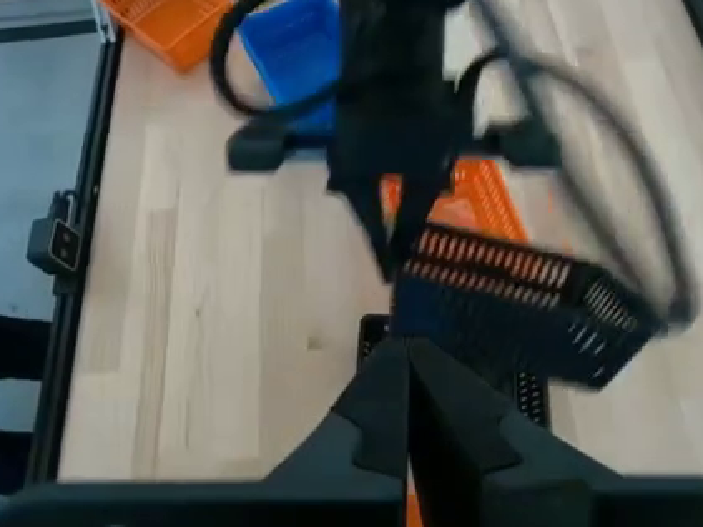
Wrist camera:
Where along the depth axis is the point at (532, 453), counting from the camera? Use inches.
That's 2.4in.
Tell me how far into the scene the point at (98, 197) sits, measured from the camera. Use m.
Somewhere near 0.600m.
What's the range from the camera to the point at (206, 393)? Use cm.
Roughly 47.9cm.
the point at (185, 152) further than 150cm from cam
no
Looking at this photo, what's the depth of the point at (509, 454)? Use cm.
I'd estimate 6.0cm.
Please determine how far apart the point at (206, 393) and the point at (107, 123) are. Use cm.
About 37.9cm.
